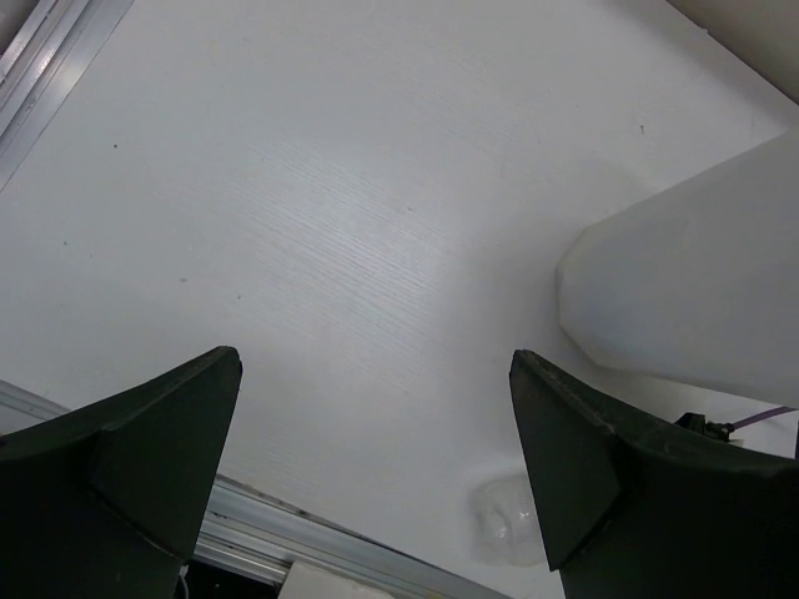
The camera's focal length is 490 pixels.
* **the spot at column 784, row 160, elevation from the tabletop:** 24 centimetres.
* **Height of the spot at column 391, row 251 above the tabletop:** 0 centimetres.
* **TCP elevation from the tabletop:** 30 centimetres.
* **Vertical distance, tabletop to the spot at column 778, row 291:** 25 centimetres.
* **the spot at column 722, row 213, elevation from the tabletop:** 21 centimetres.
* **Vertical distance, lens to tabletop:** 45 centimetres.
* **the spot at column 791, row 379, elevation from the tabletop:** 23 centimetres.
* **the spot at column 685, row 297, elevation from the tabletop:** 18 centimetres.
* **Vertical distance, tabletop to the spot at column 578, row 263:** 4 centimetres.
